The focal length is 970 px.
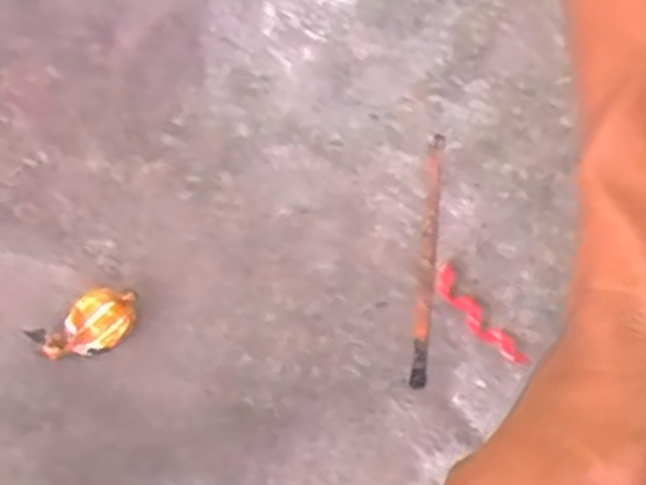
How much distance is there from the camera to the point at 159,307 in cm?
104.6

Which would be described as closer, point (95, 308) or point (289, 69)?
point (95, 308)

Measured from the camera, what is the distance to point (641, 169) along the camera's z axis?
23.5cm

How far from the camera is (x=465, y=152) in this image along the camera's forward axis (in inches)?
44.18

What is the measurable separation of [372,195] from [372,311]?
0.144m

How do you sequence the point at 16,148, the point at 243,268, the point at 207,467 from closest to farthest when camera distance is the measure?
the point at 207,467
the point at 243,268
the point at 16,148

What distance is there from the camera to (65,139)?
1129 millimetres

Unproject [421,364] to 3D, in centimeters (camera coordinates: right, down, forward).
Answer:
(10.2, 12.6, 99.5)

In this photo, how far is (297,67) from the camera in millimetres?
1212

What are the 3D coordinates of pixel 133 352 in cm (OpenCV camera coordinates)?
(-19.1, 11.3, 101.3)

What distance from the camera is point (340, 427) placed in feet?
3.151

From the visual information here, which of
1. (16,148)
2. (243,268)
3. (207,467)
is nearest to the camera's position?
(207,467)

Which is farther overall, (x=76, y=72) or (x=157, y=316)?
(x=76, y=72)

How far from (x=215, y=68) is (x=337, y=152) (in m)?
0.193

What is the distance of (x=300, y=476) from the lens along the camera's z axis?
37.33 inches

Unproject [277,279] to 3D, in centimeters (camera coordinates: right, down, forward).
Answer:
(-4.8, 4.0, 105.6)

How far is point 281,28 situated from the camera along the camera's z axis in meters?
1.245

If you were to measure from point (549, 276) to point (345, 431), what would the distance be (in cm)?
27.3

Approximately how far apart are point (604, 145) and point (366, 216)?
2.808 ft

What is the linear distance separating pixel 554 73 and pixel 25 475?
730 mm

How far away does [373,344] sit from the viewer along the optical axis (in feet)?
3.420

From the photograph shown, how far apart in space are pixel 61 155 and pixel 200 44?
0.219m

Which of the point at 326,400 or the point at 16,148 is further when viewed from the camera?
the point at 16,148
